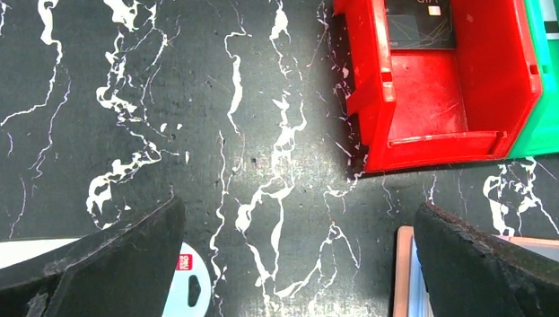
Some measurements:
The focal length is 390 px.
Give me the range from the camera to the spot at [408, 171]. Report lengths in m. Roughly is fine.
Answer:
0.32
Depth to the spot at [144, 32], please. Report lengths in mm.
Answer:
311
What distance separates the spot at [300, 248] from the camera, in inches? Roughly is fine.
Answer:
12
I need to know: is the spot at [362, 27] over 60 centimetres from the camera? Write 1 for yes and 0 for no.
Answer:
0
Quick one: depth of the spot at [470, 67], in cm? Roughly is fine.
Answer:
32
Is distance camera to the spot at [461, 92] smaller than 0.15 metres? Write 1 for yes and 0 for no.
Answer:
0
